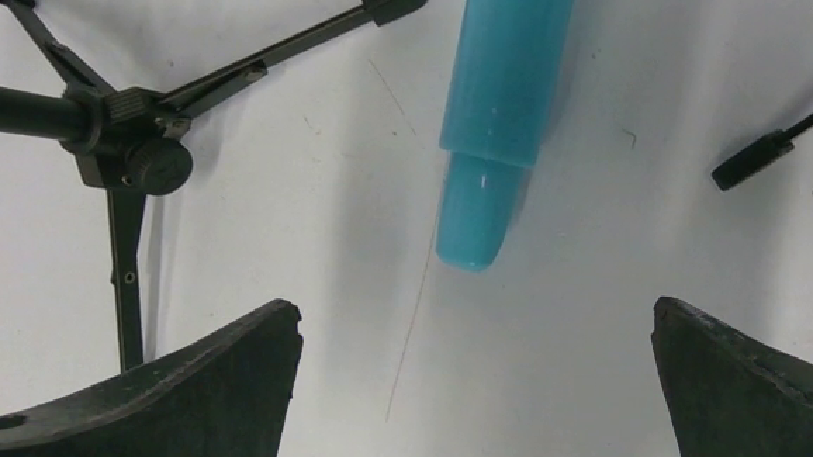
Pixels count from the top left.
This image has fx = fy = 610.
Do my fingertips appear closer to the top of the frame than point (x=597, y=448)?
yes
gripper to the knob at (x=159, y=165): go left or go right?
left
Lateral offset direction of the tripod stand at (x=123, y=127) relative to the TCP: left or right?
left
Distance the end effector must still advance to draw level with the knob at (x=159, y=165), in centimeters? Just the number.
7.9
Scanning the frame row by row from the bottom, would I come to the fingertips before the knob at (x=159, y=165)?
yes
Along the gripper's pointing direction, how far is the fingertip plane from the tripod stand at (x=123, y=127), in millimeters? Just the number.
88
